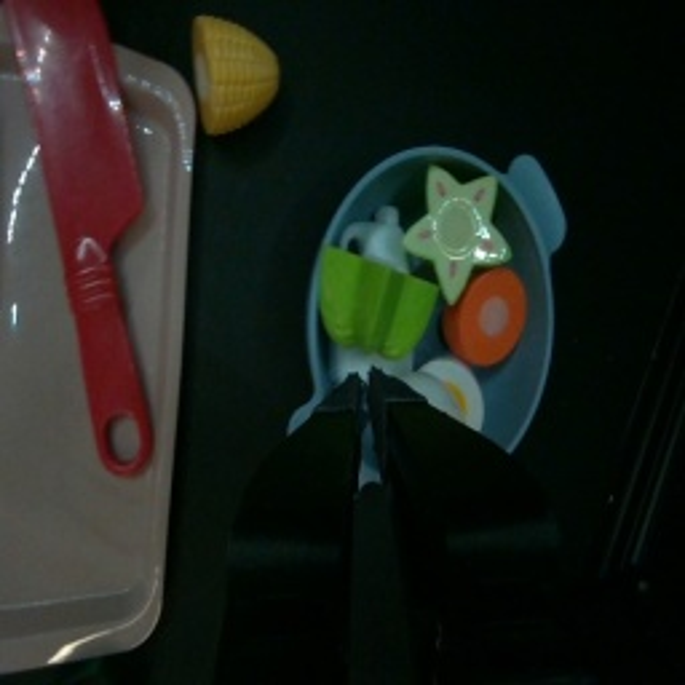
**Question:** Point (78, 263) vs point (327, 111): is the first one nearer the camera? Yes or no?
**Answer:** yes

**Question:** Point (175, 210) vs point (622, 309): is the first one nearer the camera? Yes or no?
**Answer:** yes

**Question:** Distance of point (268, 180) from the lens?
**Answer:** 218 mm, roughly.

